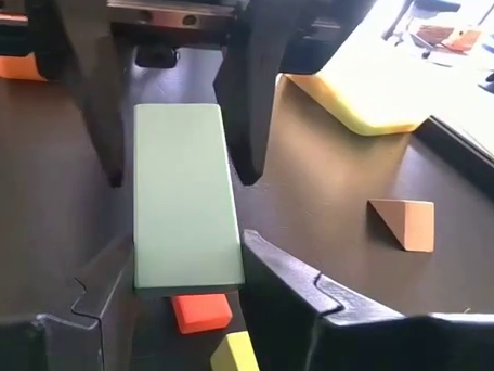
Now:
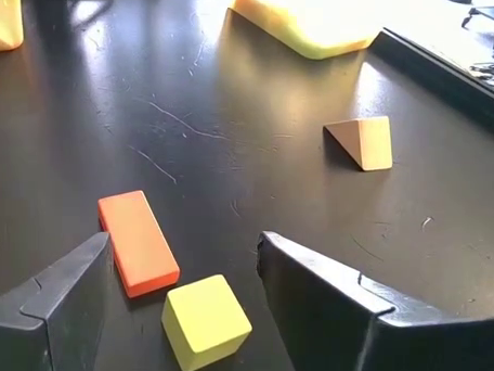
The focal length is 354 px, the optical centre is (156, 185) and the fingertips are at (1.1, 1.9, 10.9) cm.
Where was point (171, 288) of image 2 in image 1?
[225, 332]
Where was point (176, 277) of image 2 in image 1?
[226, 322]
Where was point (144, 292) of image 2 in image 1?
[195, 331]
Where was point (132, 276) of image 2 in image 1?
[187, 315]
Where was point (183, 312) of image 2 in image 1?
[240, 357]
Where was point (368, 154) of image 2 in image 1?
[411, 235]
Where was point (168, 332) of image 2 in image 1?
out of view
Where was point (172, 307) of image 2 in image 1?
[231, 350]
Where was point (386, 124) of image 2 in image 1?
[431, 209]
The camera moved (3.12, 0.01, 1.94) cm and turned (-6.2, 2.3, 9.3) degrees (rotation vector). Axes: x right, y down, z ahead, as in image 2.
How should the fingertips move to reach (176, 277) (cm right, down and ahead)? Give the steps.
In image 1: (226, 322)
Lens distortion: small
Without the rotation = (226, 322) rotated by (6.2, -2.3, -9.3) degrees = (227, 268)
Disparity in x = 227 − 176 = 51 px
Pixels from centre = 227 − 156 = 71 px
Depth = (focal length × move right − pixels from centre × move ahead) ÷ disparity = (354 × 3.12 − 71 × 1.94) ÷ 51 = (1104.48 − 137.74) ÷ 51 = 966.74 ÷ 51 = 19.0 cm
Right of the camera = (x − centre x) × depth ÷ focal length = (176 − 156) × 19.0 ÷ 354 = 1.1 cm
Down from the camera = (y − centre y) × depth ÷ focal length = (277 − 185) × 19.0 ÷ 354 = 4.9 cm
Offset = (right, down, depth) − fingertips = (1.1, 4.9, 19.0) − (1.1, 1.9, 10.9) = (0.0, 3.0, 8.1) cm
Between the fingers? no
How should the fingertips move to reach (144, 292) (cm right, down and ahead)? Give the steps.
In image 1: (195, 331)
Lens distortion: small
Without the rotation = (195, 331) rotated by (6.2, -2.3, -9.3) degrees = (199, 281)
Disparity in x = 199 − 144 = 55 px
Pixels from centre = 199 − 156 = 43 px
Depth = (focal length × move right − pixels from centre × move ahead) ÷ disparity = (354 × 3.12 − 43 × 1.94) ÷ 55 = (1104.48 − 83.42) ÷ 55 = 1021.06 ÷ 55 = 18.6 cm
Right of the camera = (x − centre x) × depth ÷ focal length = (144 − 156) × 18.6 ÷ 354 = -0.6 cm
Down from the camera = (y − centre y) × depth ÷ focal length = (292 − 185) × 18.6 ÷ 354 = 5.6 cm
Offset = (right, down, depth) − fingertips = (-0.6, 5.6, 18.6) − (1.1, 1.9, 10.9) = (-1.7, 3.7, 7.7) cm
Between the fingers? no
